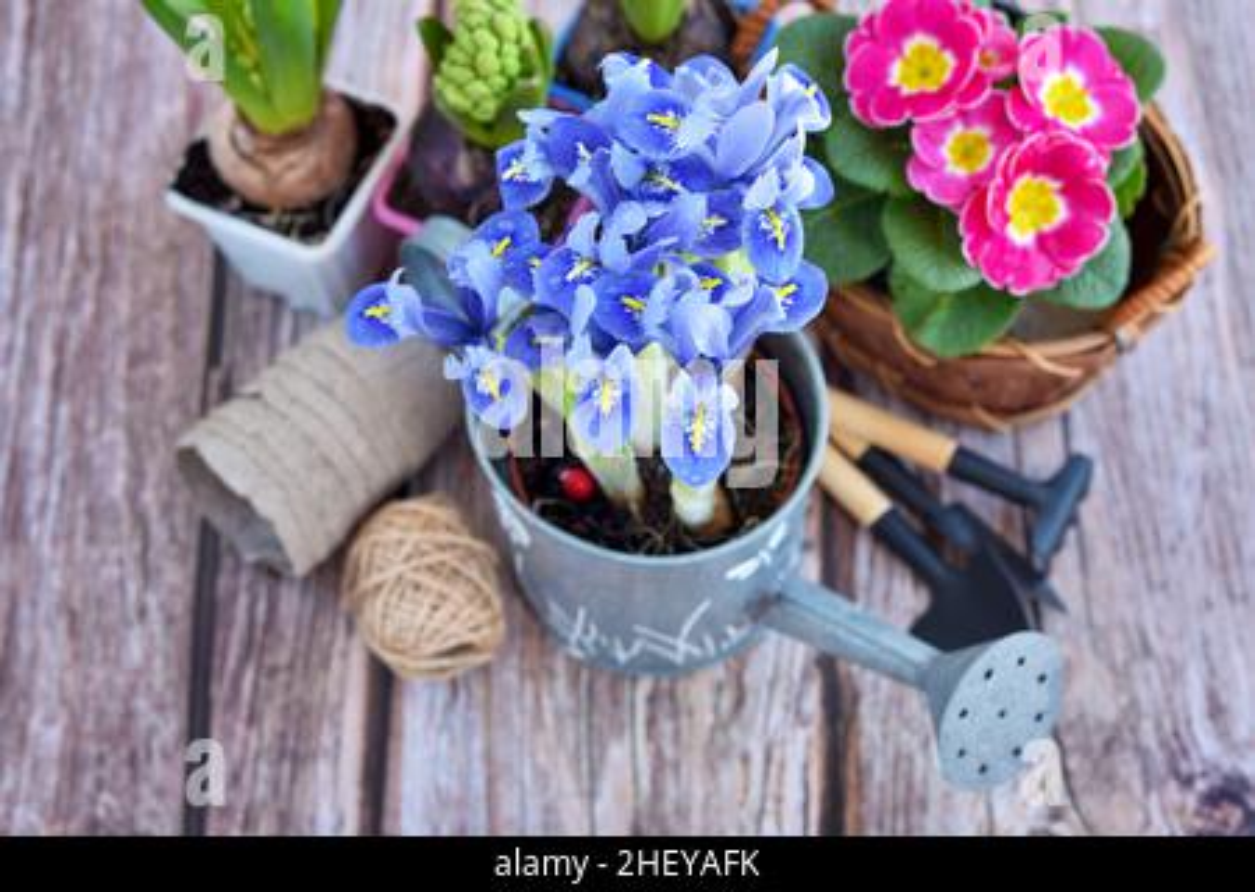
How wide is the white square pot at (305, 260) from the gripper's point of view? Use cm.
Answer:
About 9.0 centimeters
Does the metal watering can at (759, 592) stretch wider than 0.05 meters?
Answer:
Yep
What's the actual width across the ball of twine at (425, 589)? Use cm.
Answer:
About 6.9 centimeters
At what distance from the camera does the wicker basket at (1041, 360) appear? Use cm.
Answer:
About 88.3 centimeters
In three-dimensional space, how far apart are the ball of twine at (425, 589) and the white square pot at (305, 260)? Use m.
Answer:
About 0.137 meters
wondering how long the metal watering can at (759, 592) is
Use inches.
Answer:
About 11.1 inches
